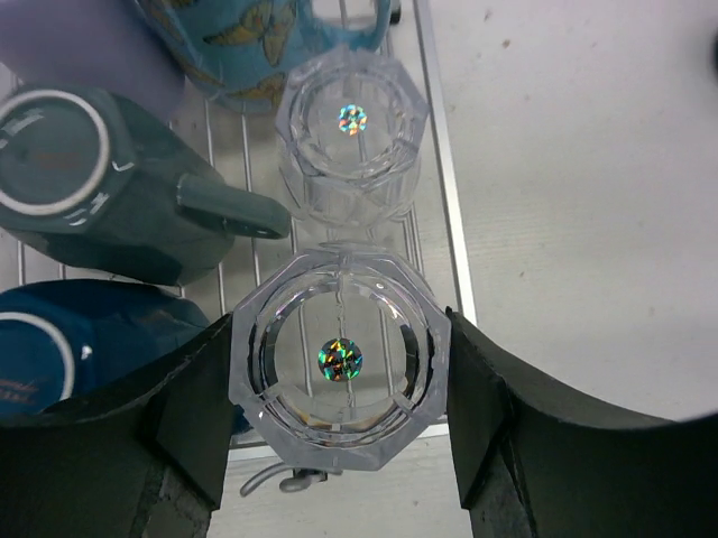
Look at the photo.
Of point (419, 298) and point (645, 114), the lower depth value goes to point (419, 298).
Of point (141, 512) and point (668, 359), the lower depth value goes to point (141, 512).
Of point (223, 173) and point (102, 192), the lower depth value goes to point (102, 192).
The camera is separated from point (383, 409) by 0.130 m.
The distance from point (645, 114) to point (383, 409) is 0.338 m.
